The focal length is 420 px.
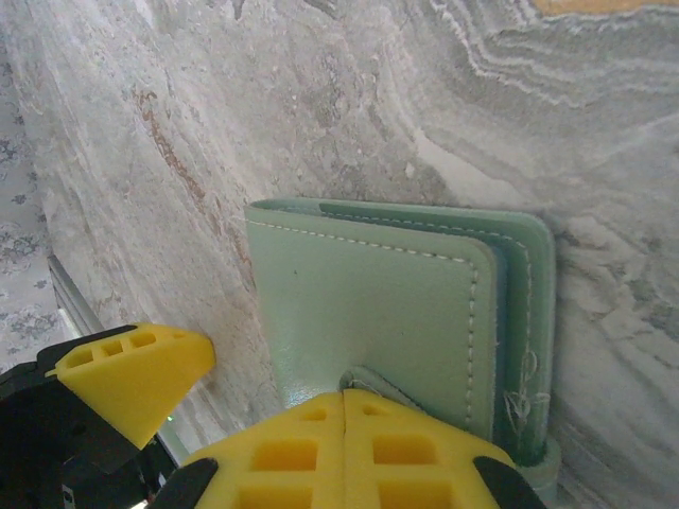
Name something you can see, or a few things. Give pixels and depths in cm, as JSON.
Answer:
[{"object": "flat sage-green card holder", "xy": [371, 297], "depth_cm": 8.2}]

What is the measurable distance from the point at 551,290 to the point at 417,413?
3.3cm

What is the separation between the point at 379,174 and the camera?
0.307 ft

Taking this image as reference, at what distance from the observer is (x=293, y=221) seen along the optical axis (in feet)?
0.32

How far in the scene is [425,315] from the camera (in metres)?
0.07

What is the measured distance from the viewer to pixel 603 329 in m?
0.07

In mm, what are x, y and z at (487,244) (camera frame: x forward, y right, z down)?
(66, 23, -2)

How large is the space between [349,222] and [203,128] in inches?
3.56

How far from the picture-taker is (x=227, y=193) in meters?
0.15

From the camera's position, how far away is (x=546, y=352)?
0.226 ft

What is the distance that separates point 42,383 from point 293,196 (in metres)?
0.13

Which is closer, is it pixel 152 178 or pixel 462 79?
pixel 462 79

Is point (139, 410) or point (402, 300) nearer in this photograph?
point (402, 300)

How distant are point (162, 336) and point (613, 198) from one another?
0.18 metres

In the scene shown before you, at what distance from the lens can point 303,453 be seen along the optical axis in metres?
0.07

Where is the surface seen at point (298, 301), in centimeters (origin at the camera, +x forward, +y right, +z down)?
(10.2, -1.0, 1.1)

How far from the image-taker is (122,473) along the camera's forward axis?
0.31 m

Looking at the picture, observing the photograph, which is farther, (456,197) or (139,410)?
(139,410)
